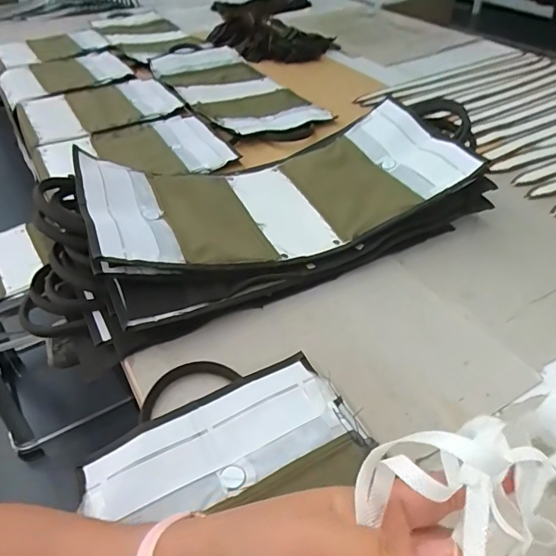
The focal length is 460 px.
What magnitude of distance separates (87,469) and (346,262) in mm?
368

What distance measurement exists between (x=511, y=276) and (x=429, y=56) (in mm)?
896

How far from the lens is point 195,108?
1.01 meters

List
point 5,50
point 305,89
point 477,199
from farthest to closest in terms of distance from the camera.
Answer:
point 5,50 > point 305,89 > point 477,199

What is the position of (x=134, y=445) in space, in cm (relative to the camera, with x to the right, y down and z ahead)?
(-12.8, 14.9, 40.5)

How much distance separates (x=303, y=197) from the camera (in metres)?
0.66

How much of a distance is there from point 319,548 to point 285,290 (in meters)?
0.40

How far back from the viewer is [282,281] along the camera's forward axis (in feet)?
1.82

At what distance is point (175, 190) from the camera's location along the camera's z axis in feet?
2.04

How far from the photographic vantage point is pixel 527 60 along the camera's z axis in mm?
1187

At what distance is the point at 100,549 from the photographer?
9.46 inches

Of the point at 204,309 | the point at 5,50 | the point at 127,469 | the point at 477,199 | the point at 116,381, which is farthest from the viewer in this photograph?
the point at 5,50

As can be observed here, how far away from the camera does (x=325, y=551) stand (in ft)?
0.57

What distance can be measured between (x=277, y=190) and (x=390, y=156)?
180 millimetres

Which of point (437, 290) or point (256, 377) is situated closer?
point (256, 377)

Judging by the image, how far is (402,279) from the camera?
588mm

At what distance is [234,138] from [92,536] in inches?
29.09

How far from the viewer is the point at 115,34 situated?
1.43m

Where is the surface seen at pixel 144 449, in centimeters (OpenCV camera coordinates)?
(-11.8, 15.1, 40.2)

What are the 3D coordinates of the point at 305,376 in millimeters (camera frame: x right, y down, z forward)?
(27, 99, 457)

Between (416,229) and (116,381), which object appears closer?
(416,229)

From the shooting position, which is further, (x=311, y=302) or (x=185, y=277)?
(x=311, y=302)

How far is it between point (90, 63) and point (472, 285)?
1291 mm
